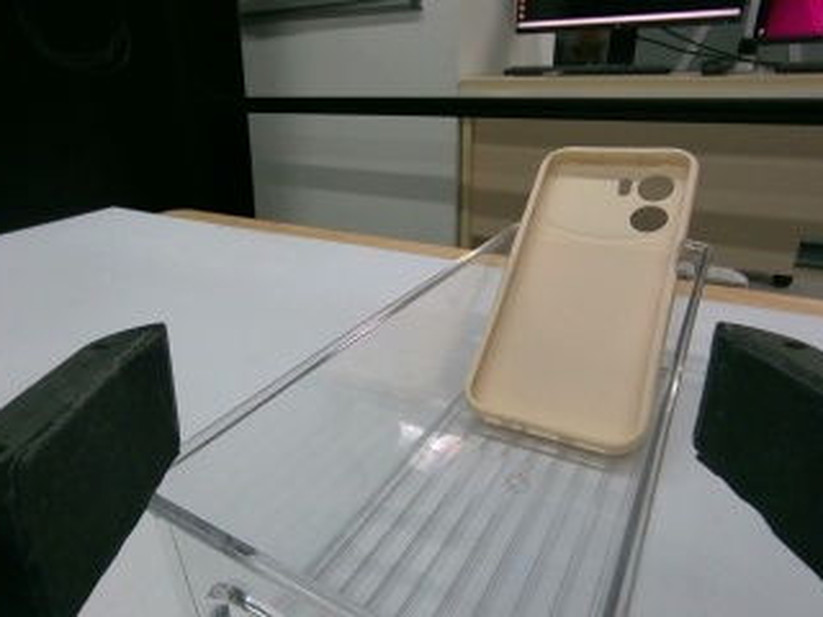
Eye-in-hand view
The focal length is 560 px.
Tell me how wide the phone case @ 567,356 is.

7.9 centimetres.

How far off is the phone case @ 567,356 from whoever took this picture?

25.9 centimetres.

